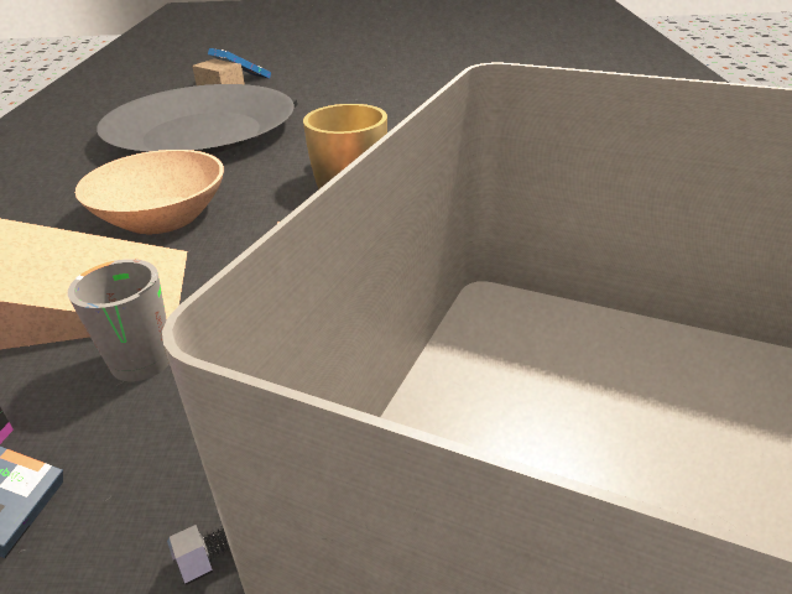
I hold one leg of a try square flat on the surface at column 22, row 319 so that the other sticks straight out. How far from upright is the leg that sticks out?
about 90 degrees
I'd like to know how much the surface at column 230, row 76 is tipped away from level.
about 89 degrees
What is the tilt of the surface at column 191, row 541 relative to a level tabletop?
about 0 degrees
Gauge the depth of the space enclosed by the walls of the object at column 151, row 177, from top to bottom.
about 0.042 m
